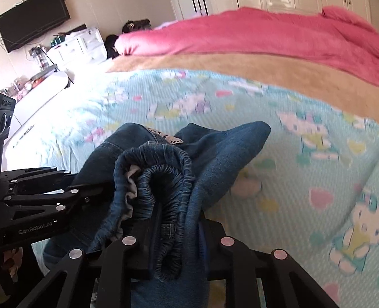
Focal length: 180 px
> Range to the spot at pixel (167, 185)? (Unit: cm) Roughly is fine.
Roughly 12 cm
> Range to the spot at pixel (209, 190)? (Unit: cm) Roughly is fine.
Roughly 11 cm
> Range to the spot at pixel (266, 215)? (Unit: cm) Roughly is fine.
Roughly 16 cm
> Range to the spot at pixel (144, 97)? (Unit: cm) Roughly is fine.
Roughly 41 cm
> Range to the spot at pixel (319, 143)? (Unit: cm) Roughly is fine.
Roughly 22 cm
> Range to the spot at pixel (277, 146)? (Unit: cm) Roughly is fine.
Roughly 23 cm
